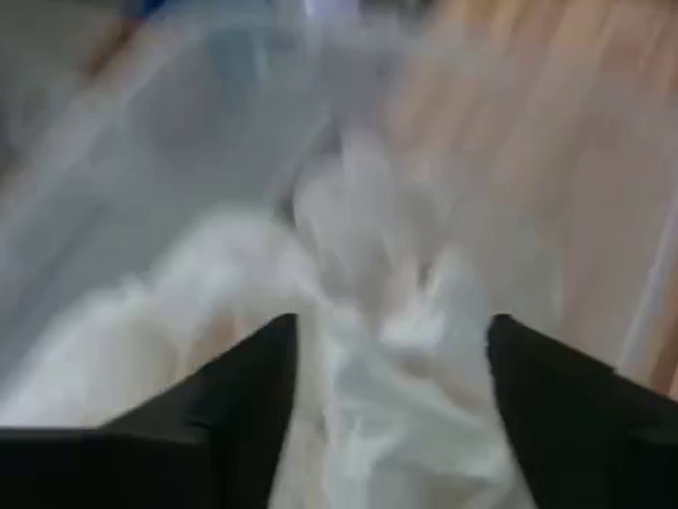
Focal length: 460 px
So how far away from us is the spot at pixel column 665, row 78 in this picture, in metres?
about 0.483 m
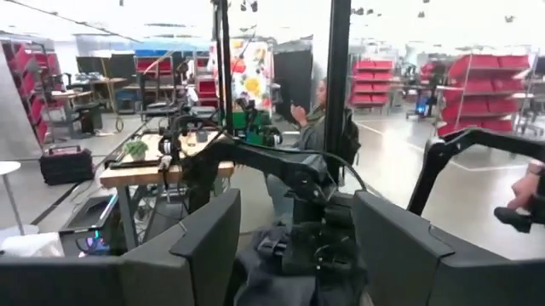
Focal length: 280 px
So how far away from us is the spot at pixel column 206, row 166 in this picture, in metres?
about 0.583 m
